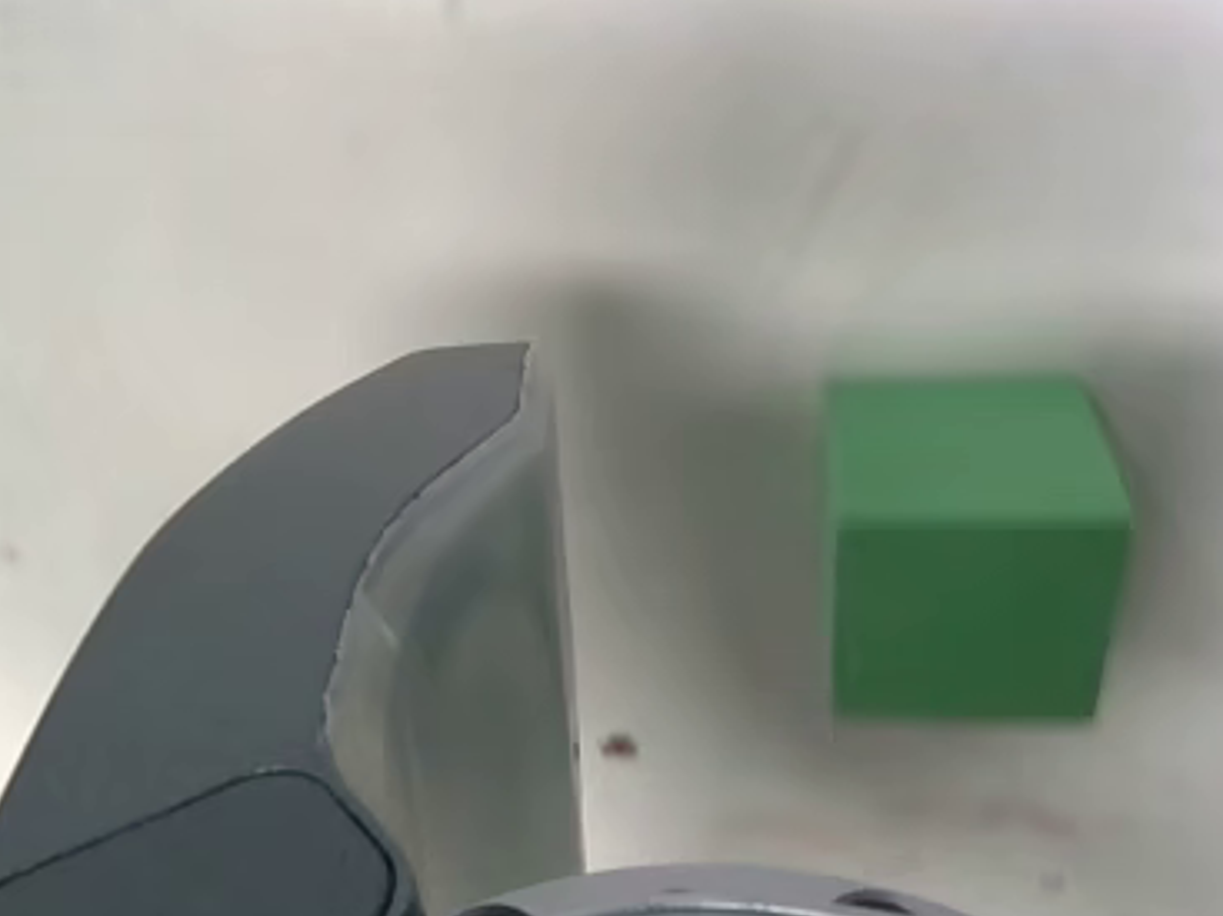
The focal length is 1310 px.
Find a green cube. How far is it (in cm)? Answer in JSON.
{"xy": [974, 541], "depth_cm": 18.1}
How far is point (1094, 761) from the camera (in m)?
0.253
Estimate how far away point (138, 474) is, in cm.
24.4
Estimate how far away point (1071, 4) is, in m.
0.175
